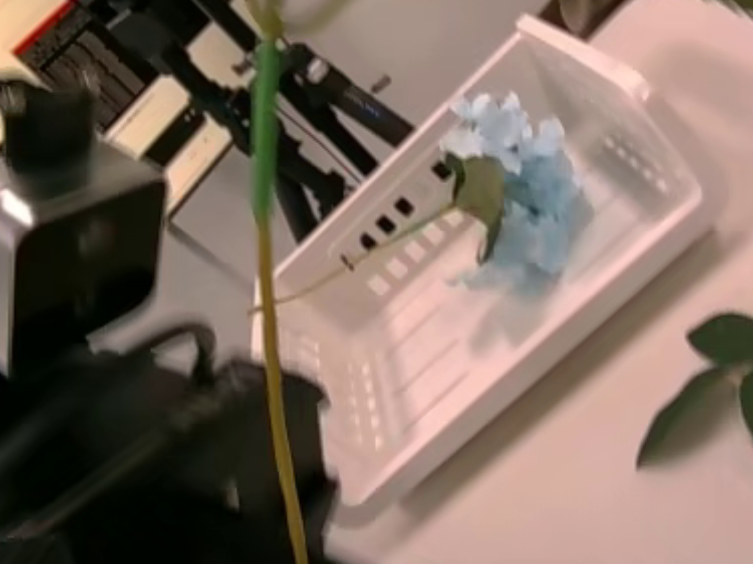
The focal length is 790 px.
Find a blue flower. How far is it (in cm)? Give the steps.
Position in the image: (543, 213)
Endpoints: (503, 101), (531, 288)
Span in the image = sqrt((531 - 503)**2 + (288 - 101)**2) = 189 px
Actual span ~ 15.2 cm
Distance from the camera = focal length * actual span / span in the image = 790 * 15.2 / 189 = 63.5 cm
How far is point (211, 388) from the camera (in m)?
0.203
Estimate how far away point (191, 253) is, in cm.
214.3
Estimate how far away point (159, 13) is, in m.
0.901
